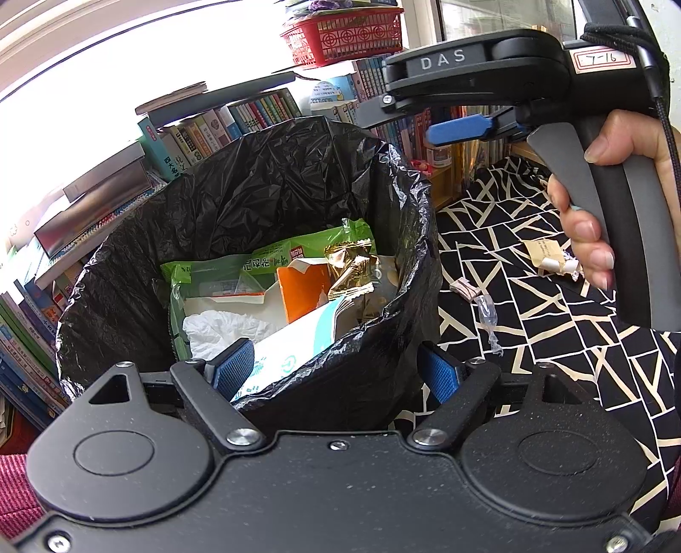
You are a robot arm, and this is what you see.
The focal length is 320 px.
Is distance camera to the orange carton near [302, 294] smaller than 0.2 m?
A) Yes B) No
B
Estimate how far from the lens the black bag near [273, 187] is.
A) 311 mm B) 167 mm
A
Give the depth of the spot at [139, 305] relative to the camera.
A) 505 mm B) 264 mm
B
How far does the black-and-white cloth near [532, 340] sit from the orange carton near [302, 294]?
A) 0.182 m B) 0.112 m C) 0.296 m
C
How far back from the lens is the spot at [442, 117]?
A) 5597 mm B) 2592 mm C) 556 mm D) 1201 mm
C
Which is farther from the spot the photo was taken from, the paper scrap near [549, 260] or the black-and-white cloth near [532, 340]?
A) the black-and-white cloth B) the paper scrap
B
